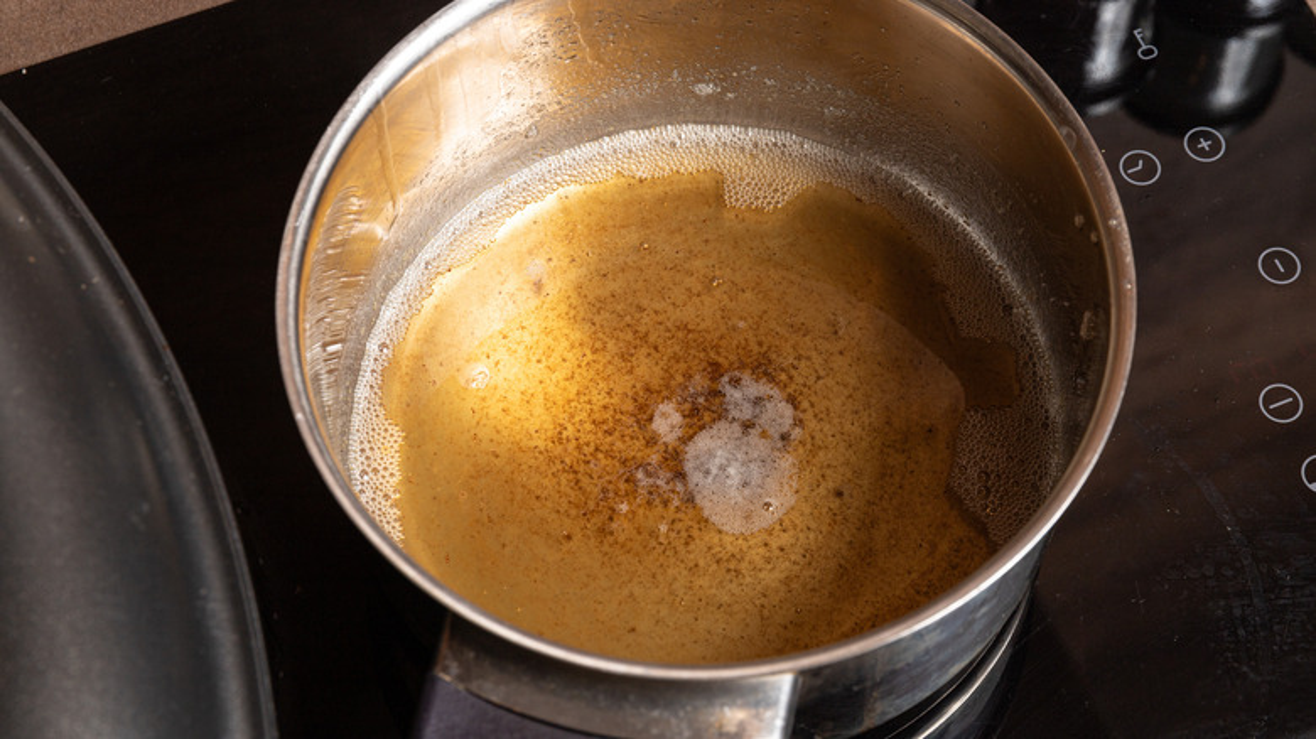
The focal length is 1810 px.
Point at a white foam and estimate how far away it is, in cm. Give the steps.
Position in the image: (739, 476)
Edges: (699, 432), (778, 518)
Size in the image = sqrt((778 - 699)^2 + (518 - 432)^2) = 117 px
Actual size: about 2.4 cm
Depth = focal length * actual size / size in the image = 1810 * 2.4 / 117 = 37.1 cm
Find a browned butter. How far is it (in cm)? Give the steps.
Position in the image: (689, 426)
Edges: (385, 410), (1008, 390)
Size in the image = sqrt((1008 - 385)^2 + (410 - 390)^2) = 623 px
Actual size: about 13.0 cm
Depth = focal length * actual size / size in the image = 1810 * 13.0 / 623 = 37.8 cm
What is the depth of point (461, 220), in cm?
40.9
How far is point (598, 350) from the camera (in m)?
0.390
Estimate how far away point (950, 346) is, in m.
0.389
